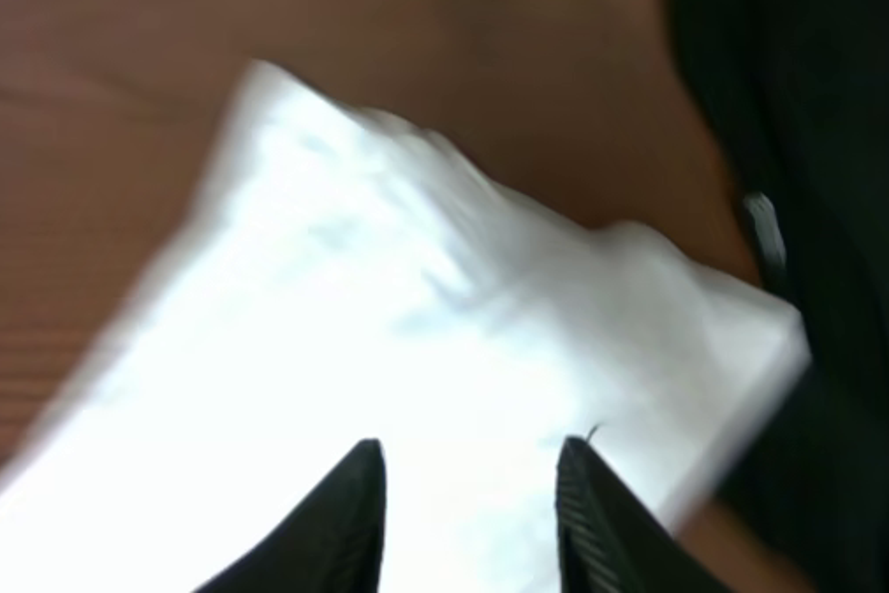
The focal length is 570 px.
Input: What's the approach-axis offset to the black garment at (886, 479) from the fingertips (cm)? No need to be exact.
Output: Something like 16cm.
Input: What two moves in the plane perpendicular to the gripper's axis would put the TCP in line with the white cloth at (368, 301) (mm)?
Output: Shift 61mm to the left and 82mm down.
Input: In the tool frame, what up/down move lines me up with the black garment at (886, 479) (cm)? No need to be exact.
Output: Move the gripper 16cm down.
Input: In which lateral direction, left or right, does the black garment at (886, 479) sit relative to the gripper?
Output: It's right for the black garment at (886, 479).
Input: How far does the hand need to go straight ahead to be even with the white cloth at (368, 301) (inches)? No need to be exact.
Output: Approximately 9in.
